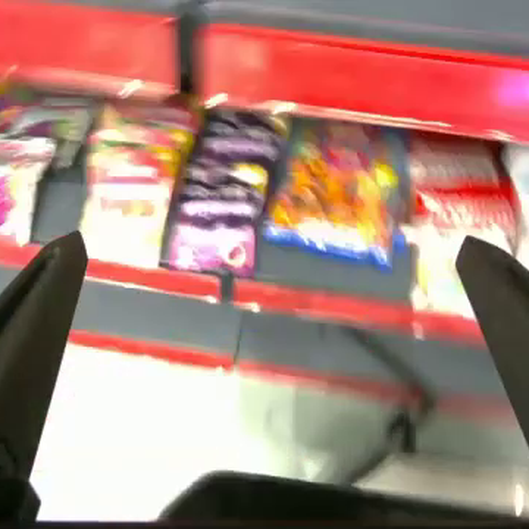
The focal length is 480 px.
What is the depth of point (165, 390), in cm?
105.2
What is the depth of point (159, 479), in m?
1.012
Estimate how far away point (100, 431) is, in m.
1.035
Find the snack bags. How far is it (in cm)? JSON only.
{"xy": [209, 191], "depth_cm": 64.4}
